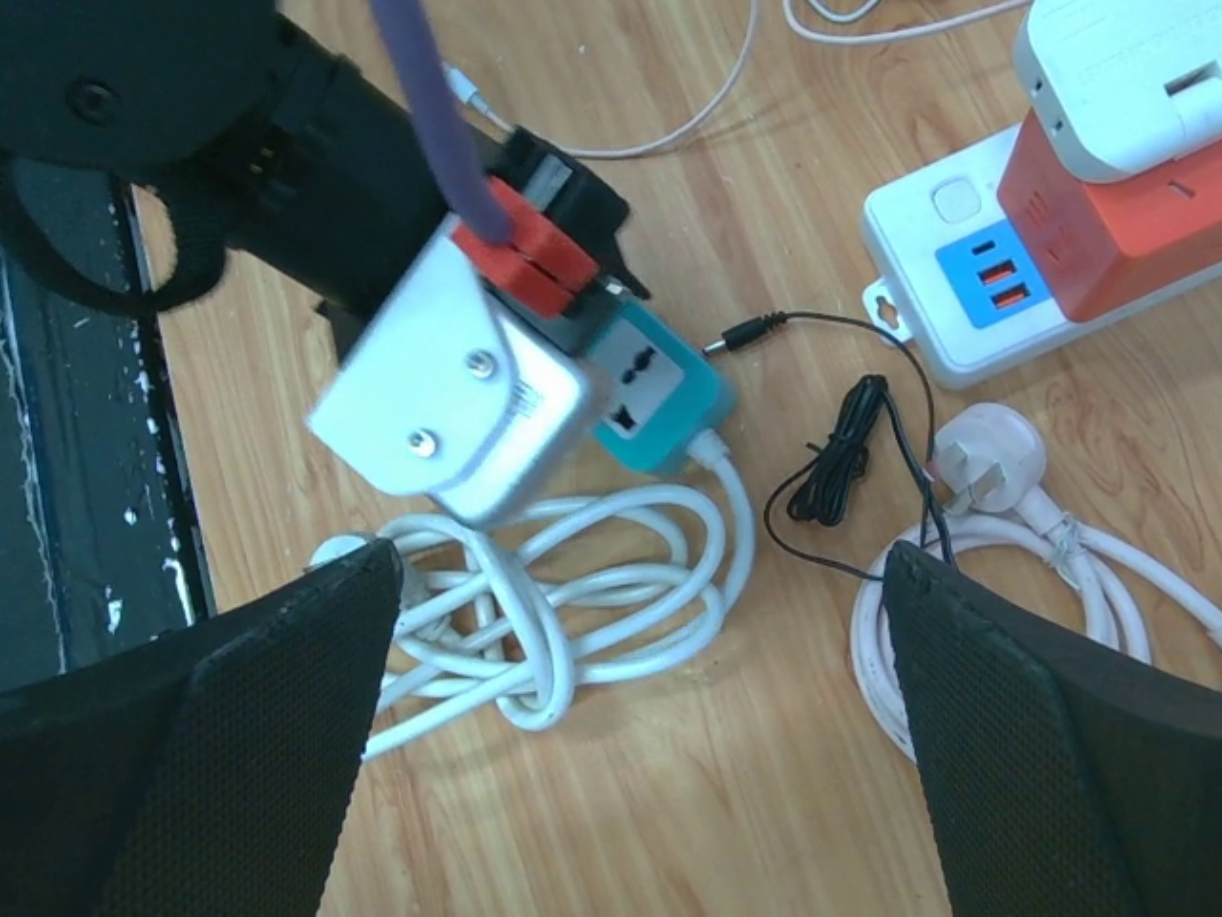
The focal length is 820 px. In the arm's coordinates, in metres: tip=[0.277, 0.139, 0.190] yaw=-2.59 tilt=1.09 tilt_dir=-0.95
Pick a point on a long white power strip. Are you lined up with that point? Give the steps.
Long white power strip: at (930, 209)
Spot straight below the gripper: (715, 597)
Offset right in the image: about 0.082 m
Offset up in the image: about 0.140 m
Image right, in the arm's axes = (cos(yaw), sin(yaw)) = (cos(-2.59), sin(-2.59)) = (-0.852, -0.524)
Image up, in the arm's axes = (-sin(yaw), cos(yaw)) = (0.524, -0.852)
Move = offset right * image right + offset up * image up = 0.082 * (-0.852, -0.524) + 0.140 * (0.524, -0.852) = (0.003, -0.162) m
New position = tip + move = (0.277, 0.139) + (0.003, -0.162) = (0.280, -0.023) m
Length of the move = sqrt(0.003^2 + (-0.162)^2) = 0.162 m
Lined up (within 0.02 m)? 0.162 >= 0.02, so no
